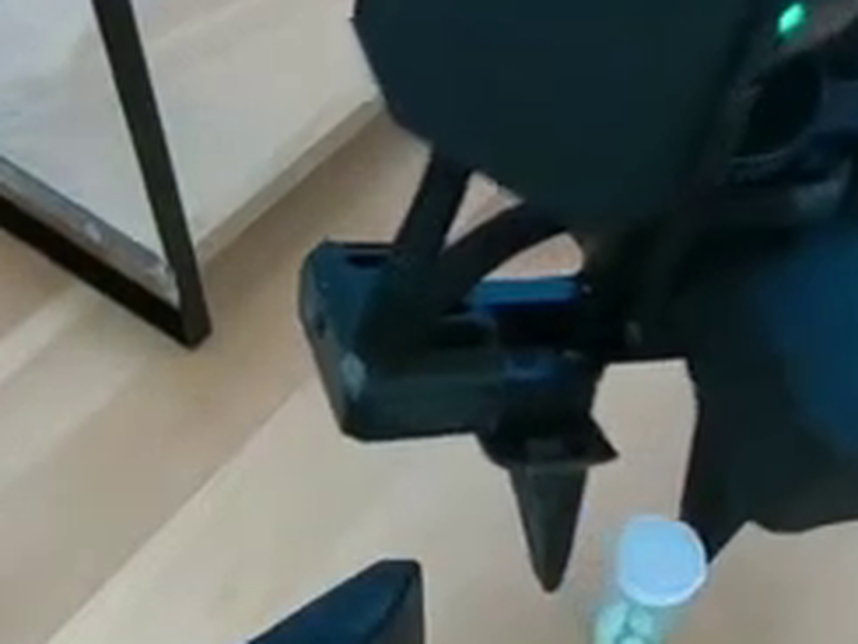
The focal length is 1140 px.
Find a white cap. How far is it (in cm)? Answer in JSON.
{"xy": [660, 547], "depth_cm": 31.6}
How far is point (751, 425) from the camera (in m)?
0.224
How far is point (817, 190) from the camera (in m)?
0.229
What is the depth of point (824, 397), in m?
0.211
